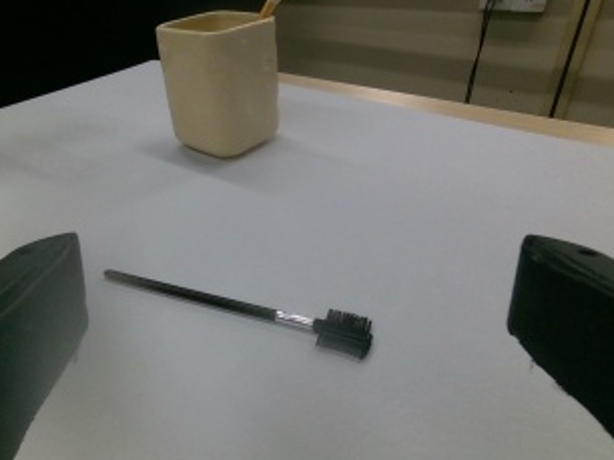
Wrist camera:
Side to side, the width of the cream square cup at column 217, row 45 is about 3.9 inches.
